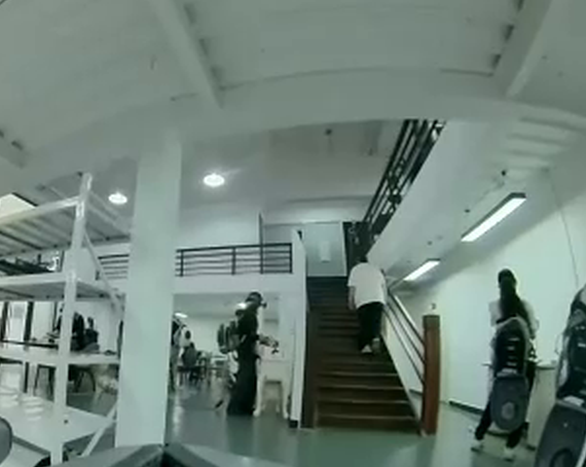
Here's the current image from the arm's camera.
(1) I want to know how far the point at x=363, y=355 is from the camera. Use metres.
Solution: about 4.35 metres
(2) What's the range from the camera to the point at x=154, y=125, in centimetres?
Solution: about 203 centimetres
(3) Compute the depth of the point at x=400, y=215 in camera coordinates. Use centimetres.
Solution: about 435 centimetres
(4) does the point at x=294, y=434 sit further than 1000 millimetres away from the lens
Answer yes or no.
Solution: yes
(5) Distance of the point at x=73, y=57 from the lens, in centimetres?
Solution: about 149 centimetres
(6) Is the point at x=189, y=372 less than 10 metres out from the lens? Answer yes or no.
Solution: yes
